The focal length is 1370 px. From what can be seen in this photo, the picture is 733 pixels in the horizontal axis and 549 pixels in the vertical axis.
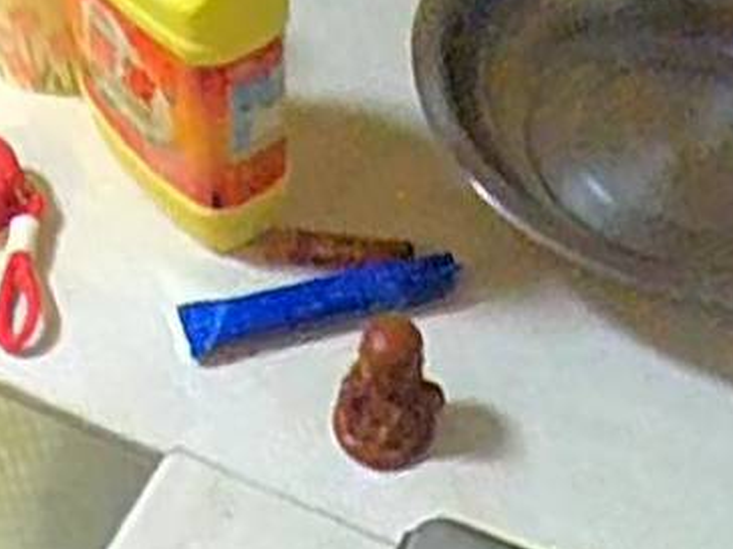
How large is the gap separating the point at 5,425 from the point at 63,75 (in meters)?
0.222

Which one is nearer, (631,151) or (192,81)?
(192,81)

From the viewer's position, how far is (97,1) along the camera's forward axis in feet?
2.112

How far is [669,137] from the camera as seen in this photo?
2.634ft

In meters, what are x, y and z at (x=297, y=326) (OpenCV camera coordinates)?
(-0.036, 0.027, 0.702)

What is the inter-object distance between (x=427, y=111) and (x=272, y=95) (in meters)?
0.194

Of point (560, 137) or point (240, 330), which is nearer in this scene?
point (240, 330)

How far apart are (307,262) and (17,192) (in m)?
0.161

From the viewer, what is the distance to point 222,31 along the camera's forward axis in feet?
2.017

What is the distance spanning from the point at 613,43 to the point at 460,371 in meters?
0.241

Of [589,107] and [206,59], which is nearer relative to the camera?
[206,59]

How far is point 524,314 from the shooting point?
0.712m

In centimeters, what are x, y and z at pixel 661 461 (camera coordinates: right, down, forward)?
(14.3, 9.1, 68.8)

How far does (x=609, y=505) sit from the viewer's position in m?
0.683

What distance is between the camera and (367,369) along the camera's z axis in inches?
25.26

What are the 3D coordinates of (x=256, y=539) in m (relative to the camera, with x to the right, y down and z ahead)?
(-0.051, 0.123, 0.641)

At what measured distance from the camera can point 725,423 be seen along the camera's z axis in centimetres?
69.3

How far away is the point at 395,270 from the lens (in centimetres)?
70.8

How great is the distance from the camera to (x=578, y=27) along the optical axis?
0.817m

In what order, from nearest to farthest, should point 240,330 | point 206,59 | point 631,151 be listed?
point 206,59 < point 240,330 < point 631,151

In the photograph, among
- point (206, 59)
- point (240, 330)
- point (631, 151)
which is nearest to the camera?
point (206, 59)

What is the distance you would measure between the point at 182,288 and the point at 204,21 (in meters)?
0.177

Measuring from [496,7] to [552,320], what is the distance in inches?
8.37
